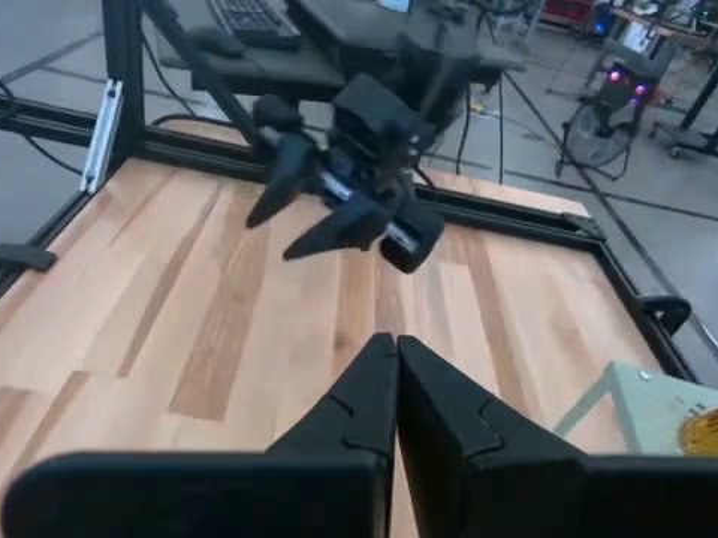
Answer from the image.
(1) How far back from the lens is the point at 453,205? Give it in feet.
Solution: 2.6 feet.
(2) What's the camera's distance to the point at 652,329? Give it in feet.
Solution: 2.1 feet.
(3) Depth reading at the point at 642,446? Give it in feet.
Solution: 1.0 feet.
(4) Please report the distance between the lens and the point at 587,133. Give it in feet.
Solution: 12.0 feet.
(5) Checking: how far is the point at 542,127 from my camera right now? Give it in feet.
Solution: 13.5 feet.
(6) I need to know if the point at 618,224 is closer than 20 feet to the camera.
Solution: Yes.
